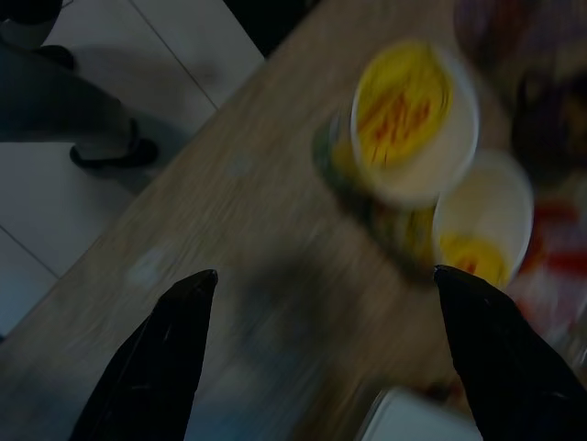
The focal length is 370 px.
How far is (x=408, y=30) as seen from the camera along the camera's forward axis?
337 millimetres

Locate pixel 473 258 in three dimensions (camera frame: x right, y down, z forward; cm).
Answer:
(12.5, 3.0, 25.8)

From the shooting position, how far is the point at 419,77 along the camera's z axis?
0.706ft

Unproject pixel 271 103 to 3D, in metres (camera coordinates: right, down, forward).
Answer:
(-0.017, -0.088, 0.289)

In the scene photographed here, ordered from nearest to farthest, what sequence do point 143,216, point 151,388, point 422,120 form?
point 151,388
point 422,120
point 143,216

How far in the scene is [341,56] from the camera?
31.1cm

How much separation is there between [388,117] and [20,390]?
278mm

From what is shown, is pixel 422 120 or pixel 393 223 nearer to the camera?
pixel 422 120

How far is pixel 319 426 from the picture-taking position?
299 mm

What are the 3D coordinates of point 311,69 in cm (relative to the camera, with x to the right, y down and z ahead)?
(1.4, -11.9, 30.1)

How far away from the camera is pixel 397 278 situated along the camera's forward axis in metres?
0.324

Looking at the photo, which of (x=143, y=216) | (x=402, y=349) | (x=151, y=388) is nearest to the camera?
(x=151, y=388)

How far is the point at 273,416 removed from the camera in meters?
0.286

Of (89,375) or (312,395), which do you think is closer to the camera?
(89,375)

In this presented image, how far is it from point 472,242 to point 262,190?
155 mm

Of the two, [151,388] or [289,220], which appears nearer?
[151,388]

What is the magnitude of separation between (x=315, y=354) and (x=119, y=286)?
15.7cm

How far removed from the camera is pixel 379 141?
0.695ft

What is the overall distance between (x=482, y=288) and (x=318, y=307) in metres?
0.218

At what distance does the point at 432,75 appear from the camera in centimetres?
21.7

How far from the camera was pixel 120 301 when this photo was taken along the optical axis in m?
0.249

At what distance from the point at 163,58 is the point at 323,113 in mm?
701

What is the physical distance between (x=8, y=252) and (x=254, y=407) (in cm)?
73.5
